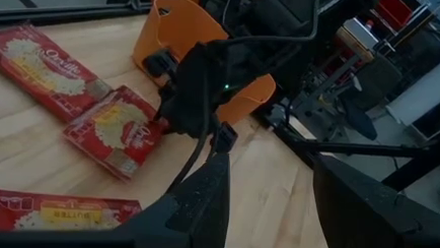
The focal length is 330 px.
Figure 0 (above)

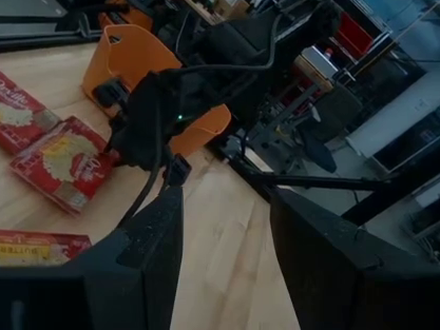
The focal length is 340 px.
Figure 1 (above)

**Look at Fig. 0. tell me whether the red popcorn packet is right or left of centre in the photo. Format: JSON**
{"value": "left"}

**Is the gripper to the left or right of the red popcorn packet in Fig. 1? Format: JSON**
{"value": "right"}

